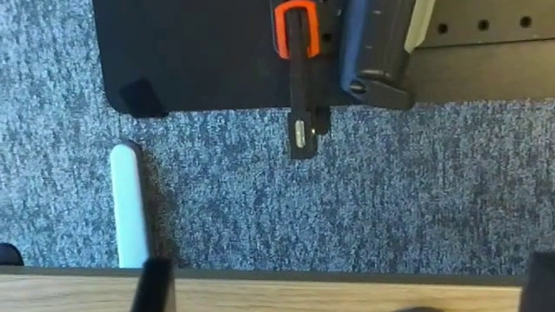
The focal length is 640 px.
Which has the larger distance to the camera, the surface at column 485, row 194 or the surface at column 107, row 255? The surface at column 107, row 255
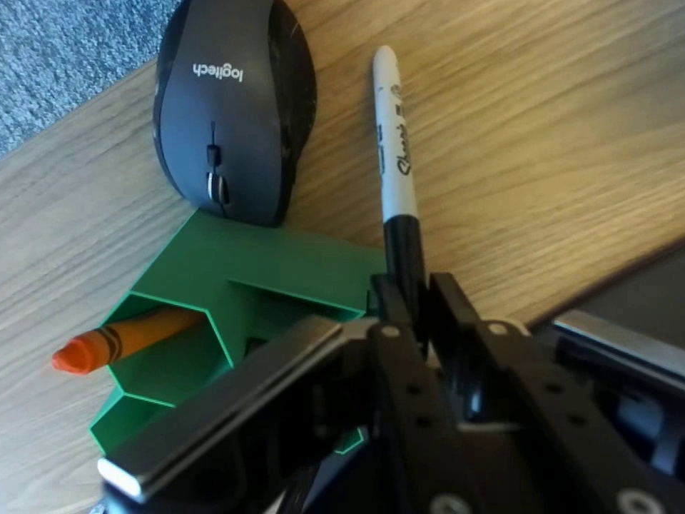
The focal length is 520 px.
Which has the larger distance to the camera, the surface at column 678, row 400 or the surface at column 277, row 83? The surface at column 277, row 83
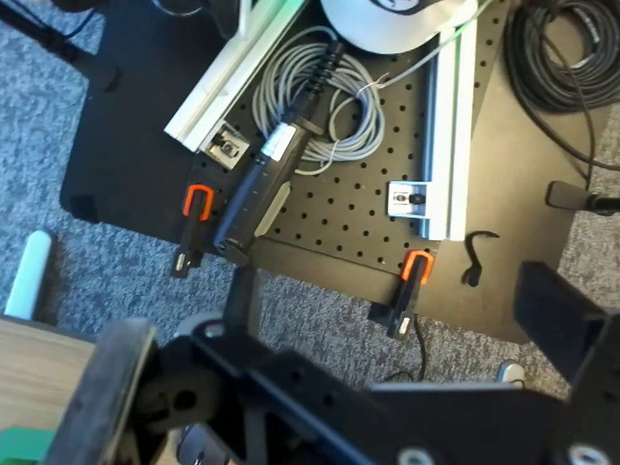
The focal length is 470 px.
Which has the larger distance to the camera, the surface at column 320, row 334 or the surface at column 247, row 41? The surface at column 320, row 334
